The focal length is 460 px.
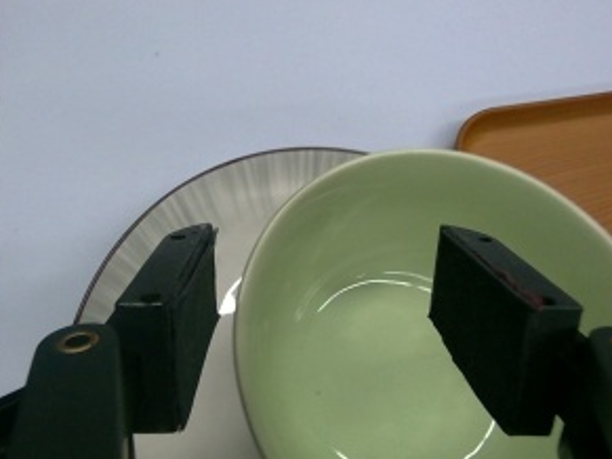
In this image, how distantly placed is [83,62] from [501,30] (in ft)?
0.816

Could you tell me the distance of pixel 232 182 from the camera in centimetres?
18.8

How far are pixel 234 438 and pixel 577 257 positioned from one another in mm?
132

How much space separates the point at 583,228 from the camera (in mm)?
146

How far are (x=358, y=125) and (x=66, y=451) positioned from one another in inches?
8.49

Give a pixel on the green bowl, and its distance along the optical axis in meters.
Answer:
(362,333), 0.178 meters

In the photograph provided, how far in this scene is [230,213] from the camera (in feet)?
0.628

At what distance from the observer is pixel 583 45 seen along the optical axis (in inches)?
11.71

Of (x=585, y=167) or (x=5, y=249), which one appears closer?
(x=5, y=249)

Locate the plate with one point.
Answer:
(184, 196)

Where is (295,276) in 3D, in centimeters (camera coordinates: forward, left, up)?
(15.5, 0.4, -1.6)

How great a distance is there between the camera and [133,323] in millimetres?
70

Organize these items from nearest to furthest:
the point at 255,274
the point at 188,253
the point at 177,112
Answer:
the point at 188,253 → the point at 255,274 → the point at 177,112

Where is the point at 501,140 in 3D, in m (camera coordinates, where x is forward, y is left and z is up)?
(0.247, -0.103, 0.047)

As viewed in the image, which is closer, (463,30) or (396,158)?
(396,158)

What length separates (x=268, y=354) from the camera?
145 mm

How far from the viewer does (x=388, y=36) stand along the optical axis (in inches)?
10.85

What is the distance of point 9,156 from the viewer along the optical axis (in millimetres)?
207

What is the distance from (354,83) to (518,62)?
10.6 centimetres
